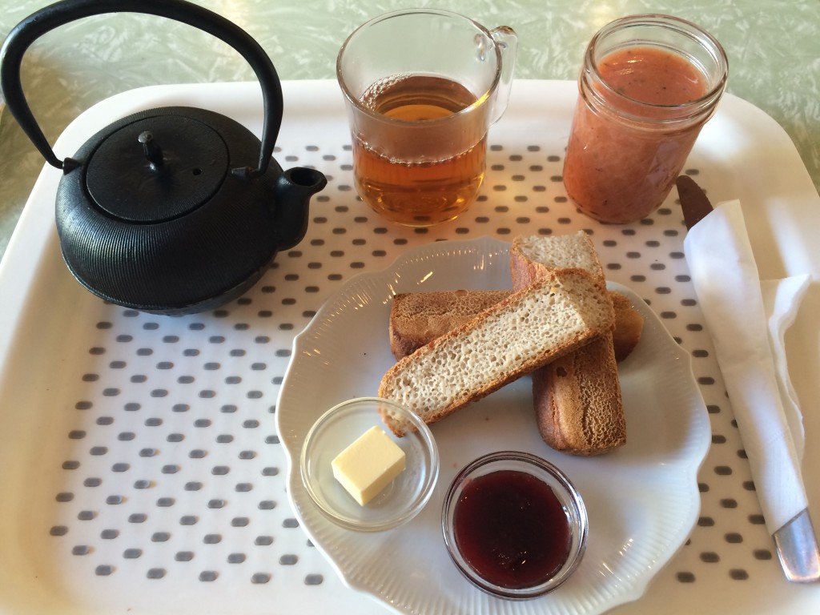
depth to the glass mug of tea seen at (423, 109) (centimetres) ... 43.3
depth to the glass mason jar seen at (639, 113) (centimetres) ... 39.3
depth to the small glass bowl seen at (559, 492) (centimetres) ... 37.4
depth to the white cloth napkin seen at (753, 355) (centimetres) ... 40.0
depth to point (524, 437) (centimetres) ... 39.6
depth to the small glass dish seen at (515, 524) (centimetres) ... 36.6
